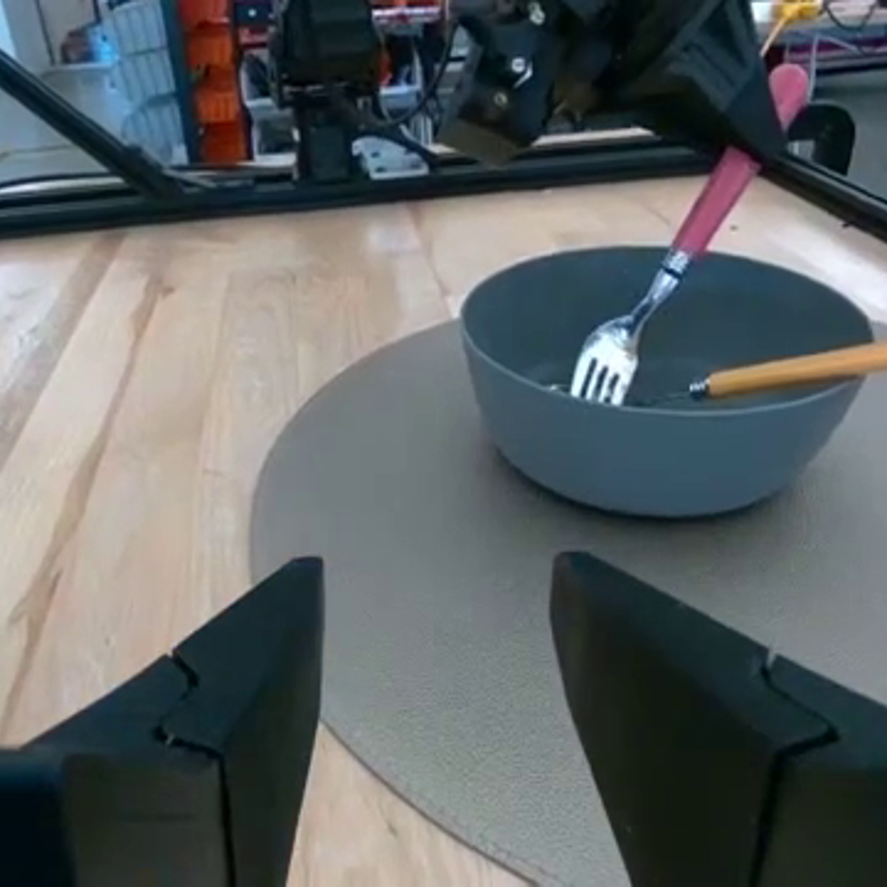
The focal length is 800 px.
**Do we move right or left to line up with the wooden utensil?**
right

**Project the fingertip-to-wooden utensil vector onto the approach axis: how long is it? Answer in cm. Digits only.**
17.6

